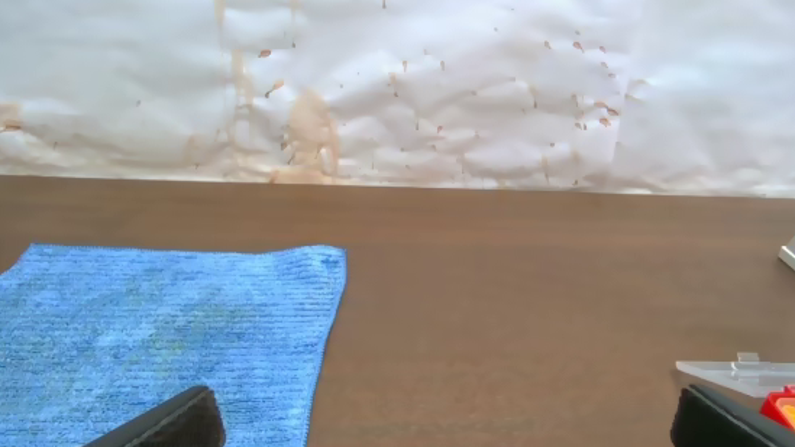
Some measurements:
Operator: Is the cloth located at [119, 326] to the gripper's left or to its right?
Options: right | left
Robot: left
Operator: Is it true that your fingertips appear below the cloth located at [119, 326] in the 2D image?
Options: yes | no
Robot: yes
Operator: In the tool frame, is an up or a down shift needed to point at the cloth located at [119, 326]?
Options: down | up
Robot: down
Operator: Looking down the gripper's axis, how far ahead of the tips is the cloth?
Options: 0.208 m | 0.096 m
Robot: 0.208 m
